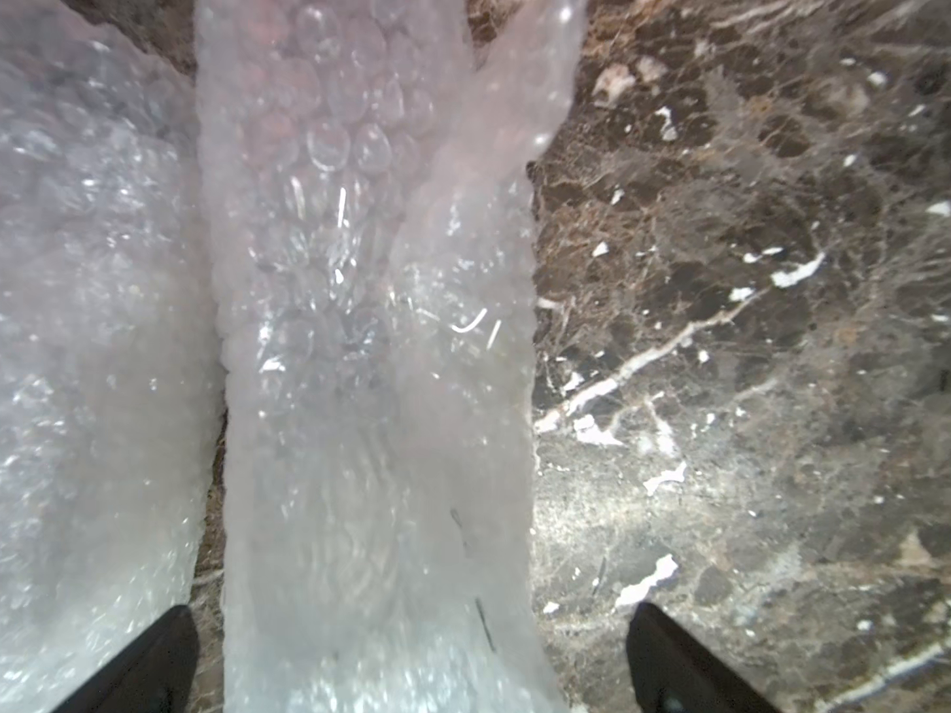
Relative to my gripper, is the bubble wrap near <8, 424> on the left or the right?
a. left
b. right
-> a.
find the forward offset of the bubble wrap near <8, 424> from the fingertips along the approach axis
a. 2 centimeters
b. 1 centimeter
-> a.
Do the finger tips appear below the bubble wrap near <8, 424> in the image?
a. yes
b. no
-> a.
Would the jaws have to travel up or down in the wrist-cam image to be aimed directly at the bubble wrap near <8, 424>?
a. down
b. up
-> b.
